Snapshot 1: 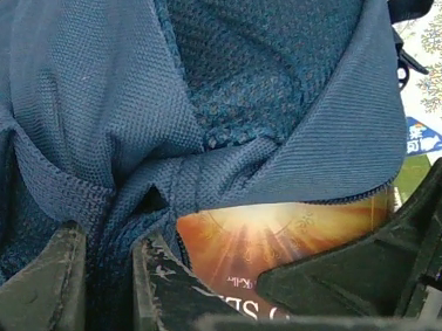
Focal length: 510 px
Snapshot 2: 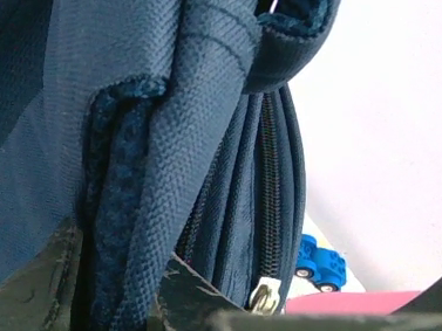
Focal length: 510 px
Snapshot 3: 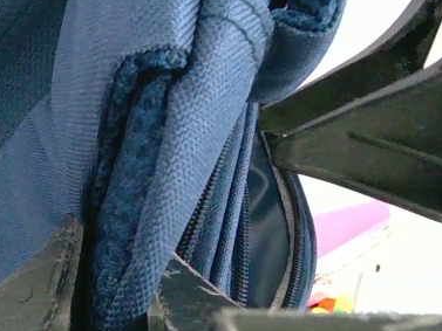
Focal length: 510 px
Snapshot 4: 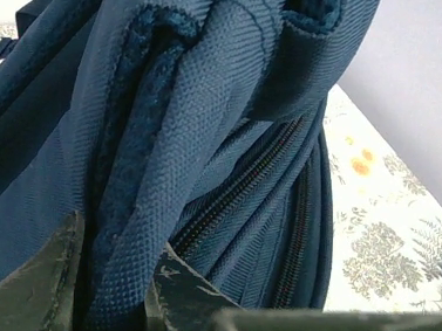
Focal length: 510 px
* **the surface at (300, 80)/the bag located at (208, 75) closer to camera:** bag located at (208, 75)
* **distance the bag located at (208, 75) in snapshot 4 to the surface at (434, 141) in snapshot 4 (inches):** 34.8
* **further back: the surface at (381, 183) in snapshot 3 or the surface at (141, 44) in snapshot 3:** surface at (381, 183) in snapshot 3
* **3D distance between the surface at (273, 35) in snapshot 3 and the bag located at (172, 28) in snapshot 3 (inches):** 1.1
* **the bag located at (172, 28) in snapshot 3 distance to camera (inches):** 3.7
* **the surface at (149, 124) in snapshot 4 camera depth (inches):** 3.8
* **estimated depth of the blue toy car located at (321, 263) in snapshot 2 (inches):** 29.6
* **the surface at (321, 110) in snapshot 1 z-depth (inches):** 5.8
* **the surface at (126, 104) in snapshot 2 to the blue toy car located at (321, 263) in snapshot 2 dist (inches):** 27.1
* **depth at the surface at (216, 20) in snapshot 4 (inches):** 3.9
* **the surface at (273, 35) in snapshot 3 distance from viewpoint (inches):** 4.5
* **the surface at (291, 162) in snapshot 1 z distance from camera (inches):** 5.5
